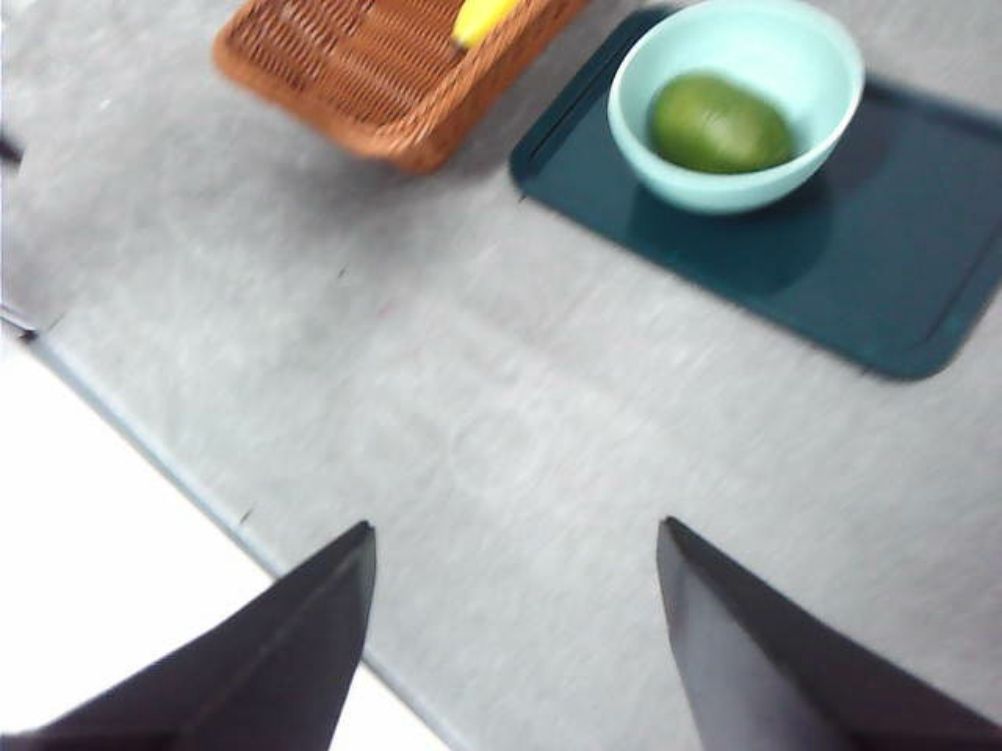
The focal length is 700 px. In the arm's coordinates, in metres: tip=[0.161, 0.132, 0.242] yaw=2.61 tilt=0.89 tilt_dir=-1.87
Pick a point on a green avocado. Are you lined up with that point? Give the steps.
Green avocado: at (719, 124)
Where the gripper would land if it went straight down: (652, 667)
Offset right in the image ≈ 0.062 m
Offset up in the image ≈ 0.246 m
Image right, in the arm's axes = (cos(yaw), sin(yaw)) = (cos(2.61), sin(2.61)) = (-0.862, 0.507)
Image up, in the arm's axes = (-sin(yaw), cos(yaw)) = (-0.507, -0.862)
Move = offset right * image right + offset up * image up = 0.062 * (-0.862, 0.507) + 0.246 * (-0.507, -0.862) = (-0.178, -0.181) m
New position = tip + move = (0.161, 0.132) + (-0.178, -0.181) = (-0.017, -0.049) m
Length of the move = sqrt((-0.178)^2 + (-0.181)^2) = 0.254 m
Lined up (within 0.02 m)? 0.254 >= 0.02, so no
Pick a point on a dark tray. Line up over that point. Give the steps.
Dark tray: at (877, 252)
Where the gripper would land if it went straight down: (652, 667)
Offset right in the image ≈ 0.132 m
Offset up in the image ≈ 0.195 m
Image right, in the arm's axes = (cos(yaw), sin(yaw)) = (cos(2.61), sin(2.61)) = (-0.862, 0.507)
Image up, in the arm's axes = (-sin(yaw), cos(yaw)) = (-0.507, -0.862)
Move = offset right * image right + offset up * image up = 0.132 * (-0.862, 0.507) + 0.195 * (-0.507, -0.862) = (-0.213, -0.101) m
New position = tip + move = (0.161, 0.132) + (-0.213, -0.101) = (-0.052, 0.031) m
Length of the move = sqrt((-0.213)^2 + (-0.101)^2) = 0.236 m
Lined up to begin with (within 0.02 m)? 0.236 >= 0.02, so no
